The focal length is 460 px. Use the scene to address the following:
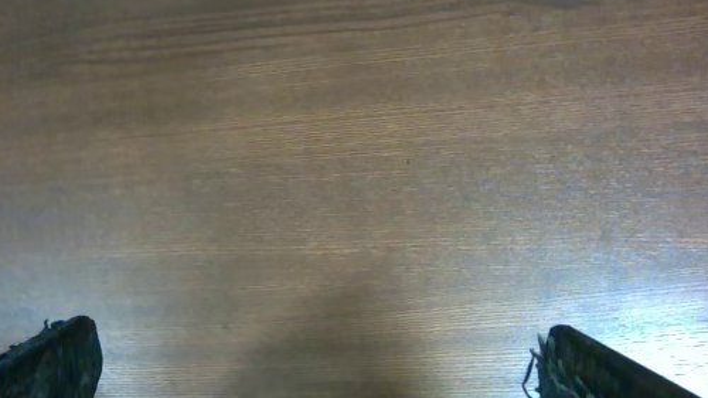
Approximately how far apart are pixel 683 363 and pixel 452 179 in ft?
0.672

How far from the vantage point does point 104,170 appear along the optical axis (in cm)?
39.2

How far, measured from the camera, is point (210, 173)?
38.2 centimetres

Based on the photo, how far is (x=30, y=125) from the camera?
40.0 centimetres

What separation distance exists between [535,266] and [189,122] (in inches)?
11.94

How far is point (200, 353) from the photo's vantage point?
1.236 feet

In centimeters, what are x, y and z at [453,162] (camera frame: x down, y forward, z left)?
(-2.9, 36.4, -7.7)

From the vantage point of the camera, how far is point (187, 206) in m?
0.383

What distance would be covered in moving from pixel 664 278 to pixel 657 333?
0.130 ft

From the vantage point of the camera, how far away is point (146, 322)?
15.04 inches

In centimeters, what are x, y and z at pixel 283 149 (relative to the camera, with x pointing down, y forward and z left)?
(-4.1, 37.7, 5.8)

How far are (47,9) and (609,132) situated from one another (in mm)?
500

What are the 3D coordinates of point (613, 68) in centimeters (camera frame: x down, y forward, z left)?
(-10.0, 35.6, -19.7)

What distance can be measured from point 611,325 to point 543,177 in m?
0.116

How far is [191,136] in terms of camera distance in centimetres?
38.5

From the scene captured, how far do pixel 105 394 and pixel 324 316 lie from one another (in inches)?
7.95

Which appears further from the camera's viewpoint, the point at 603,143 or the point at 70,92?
the point at 70,92

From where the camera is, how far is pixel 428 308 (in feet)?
1.186

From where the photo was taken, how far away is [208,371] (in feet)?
1.232

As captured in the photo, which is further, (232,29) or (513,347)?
(232,29)
